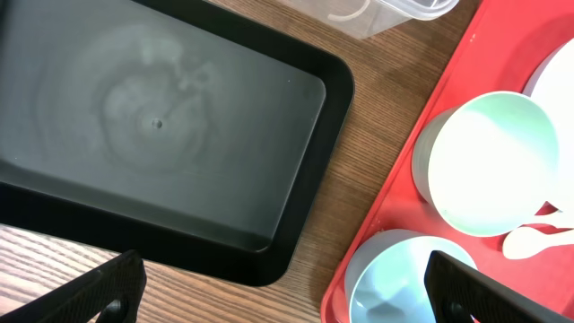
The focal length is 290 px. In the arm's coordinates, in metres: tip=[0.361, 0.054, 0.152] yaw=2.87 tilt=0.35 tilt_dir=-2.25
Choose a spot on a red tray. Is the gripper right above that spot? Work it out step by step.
Red tray: pixel (518, 28)
Where the gripper would land: (260, 175)
Error right in the image ≈ 0.240 m
Error up in the image ≈ 0.136 m
Image right, in the arm's axes = (cos(yaw), sin(yaw)) = (cos(2.87), sin(2.87)) = (-0.963, 0.268)
Image up, in the arm's axes = (-sin(yaw), cos(yaw)) = (-0.268, -0.963)
Move = error right · image right + error up · image up = 0.240 · (-0.963, 0.268) + 0.136 · (-0.268, -0.963) = (-0.268, -0.067) m
New position = tip + move = (0.361, 0.054) + (-0.268, -0.067) = (0.093, -0.013) m
Length of the move = √((-0.268)² + (-0.067)²) = 0.276 m
Lined up (within 0.02 m)? 0.276 ≥ 0.02, so no
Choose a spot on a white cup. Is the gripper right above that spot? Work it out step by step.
White cup: pixel (485, 152)
Where the gripper would land: (260, 175)
Error right in the image ≈ 0.216 m
Error up in the image ≈ 0.020 m
Image right, in the arm's axes = (cos(yaw), sin(yaw)) = (cos(2.87), sin(2.87)) = (-0.963, 0.268)
Image up, in the arm's axes = (-sin(yaw), cos(yaw)) = (-0.268, -0.963)
Move = error right · image right + error up · image up = 0.216 · (-0.963, 0.268) + 0.020 · (-0.268, -0.963) = (-0.213, 0.039) m
New position = tip + move = (0.361, 0.054) + (-0.213, 0.039) = (0.148, 0.093) m
Length of the move = √((-0.213)² + 0.039²) = 0.217 m
Lined up (within 0.02 m)? 0.217 ≥ 0.02, so no
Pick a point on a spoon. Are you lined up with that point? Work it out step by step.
Spoon: pixel (526, 241)
Where the gripper would land: (260, 175)
Error right in the image ≈ 0.275 m
Error up in the image ≈ -0.073 m
Image right, in the arm's axes = (cos(yaw), sin(yaw)) = (cos(2.87), sin(2.87)) = (-0.963, 0.268)
Image up, in the arm's axes = (-sin(yaw), cos(yaw)) = (-0.268, -0.963)
Move = error right · image right + error up · image up = 0.275 · (-0.963, 0.268) + (-0.073) · (-0.268, -0.963) = (-0.245, 0.144) m
New position = tip + move = (0.361, 0.054) + (-0.245, 0.144) = (0.116, 0.198) m
Length of the move = √((-0.245)² + 0.144²) = 0.284 m
Lined up (within 0.02 m)? 0.284 ≥ 0.02, so no
